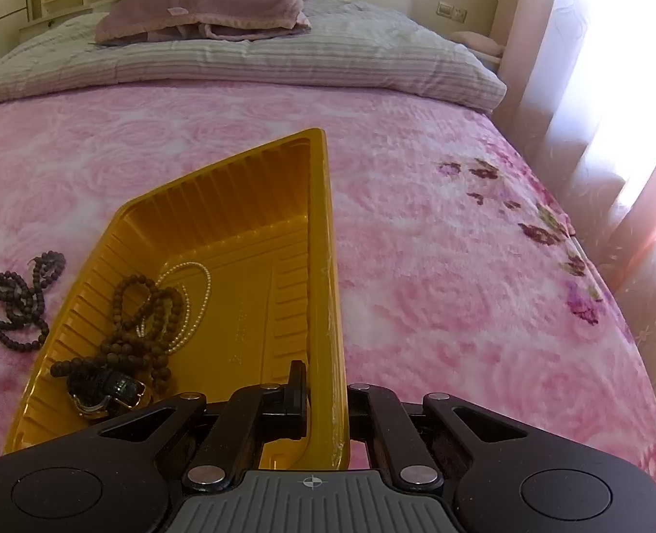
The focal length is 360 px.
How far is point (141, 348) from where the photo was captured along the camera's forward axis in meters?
0.197

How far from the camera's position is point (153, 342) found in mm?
210

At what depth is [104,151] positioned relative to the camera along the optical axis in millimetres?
455

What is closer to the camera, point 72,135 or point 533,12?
point 72,135

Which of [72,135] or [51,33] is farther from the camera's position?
[51,33]

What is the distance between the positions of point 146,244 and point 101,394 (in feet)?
0.506

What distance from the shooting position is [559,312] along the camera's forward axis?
321 millimetres

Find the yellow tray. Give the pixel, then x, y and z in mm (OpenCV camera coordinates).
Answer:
(236, 201), at (-70, -51, 270)

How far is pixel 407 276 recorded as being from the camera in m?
0.335

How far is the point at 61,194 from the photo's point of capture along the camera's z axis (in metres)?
0.378

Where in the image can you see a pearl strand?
(197, 297)

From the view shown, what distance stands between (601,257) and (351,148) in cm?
86.9

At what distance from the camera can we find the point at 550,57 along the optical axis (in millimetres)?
1101

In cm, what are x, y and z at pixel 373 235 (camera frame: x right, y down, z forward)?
(4.7, -3.3, 37.6)

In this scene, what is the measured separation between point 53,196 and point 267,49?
492 mm

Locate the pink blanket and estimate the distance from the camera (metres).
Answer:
(434, 288), 0.327 metres

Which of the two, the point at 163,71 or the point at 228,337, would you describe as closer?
the point at 228,337

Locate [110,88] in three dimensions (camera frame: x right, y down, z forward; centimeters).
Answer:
(-47.6, -40.2, 62.5)

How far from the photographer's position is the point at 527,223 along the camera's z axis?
0.430 meters

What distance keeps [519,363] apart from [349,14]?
110.2cm
